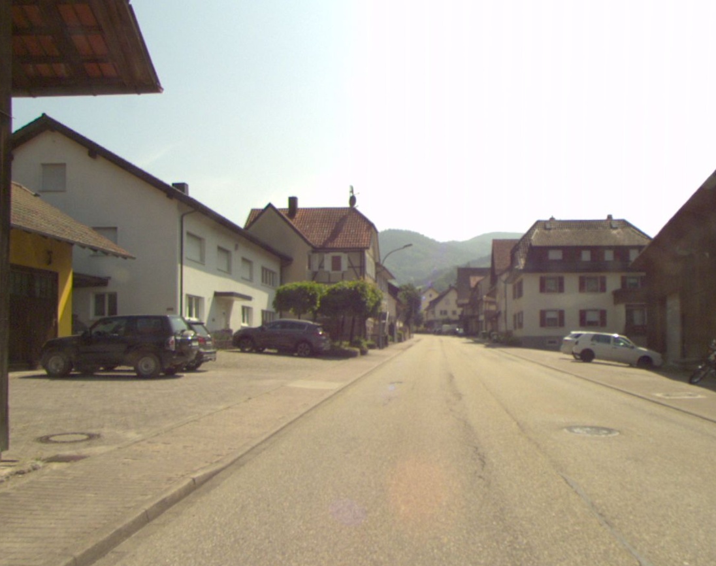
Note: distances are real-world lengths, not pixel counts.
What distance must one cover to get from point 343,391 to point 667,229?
67.6 ft

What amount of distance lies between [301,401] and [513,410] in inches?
189

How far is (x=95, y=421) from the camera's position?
34.2ft

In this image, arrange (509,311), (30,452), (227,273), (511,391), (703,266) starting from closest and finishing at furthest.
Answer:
1. (30,452)
2. (511,391)
3. (703,266)
4. (227,273)
5. (509,311)

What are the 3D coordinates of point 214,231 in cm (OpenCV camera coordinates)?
(-702, -247, 3137)

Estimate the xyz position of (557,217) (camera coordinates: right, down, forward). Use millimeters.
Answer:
(19663, -6179, 56667)

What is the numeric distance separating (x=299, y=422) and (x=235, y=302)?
24441mm

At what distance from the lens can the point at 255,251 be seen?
126 ft

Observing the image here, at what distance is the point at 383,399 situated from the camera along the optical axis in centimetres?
1379

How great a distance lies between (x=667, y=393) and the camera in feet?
45.5

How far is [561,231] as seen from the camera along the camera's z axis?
54.9 metres

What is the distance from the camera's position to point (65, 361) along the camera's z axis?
17424 mm

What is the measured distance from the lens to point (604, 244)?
51.0m

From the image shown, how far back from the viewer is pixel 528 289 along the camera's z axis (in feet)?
169

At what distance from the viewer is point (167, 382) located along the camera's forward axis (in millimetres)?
17490

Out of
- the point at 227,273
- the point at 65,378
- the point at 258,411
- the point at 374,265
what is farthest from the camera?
the point at 374,265

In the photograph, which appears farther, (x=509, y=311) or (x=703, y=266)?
(x=509, y=311)

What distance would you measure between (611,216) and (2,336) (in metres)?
57.6

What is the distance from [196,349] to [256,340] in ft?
30.2

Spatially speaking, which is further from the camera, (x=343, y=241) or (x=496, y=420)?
(x=343, y=241)

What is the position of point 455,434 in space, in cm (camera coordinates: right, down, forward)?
(156, 236, 899)

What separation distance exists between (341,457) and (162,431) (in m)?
3.44

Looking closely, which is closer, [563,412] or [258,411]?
[563,412]
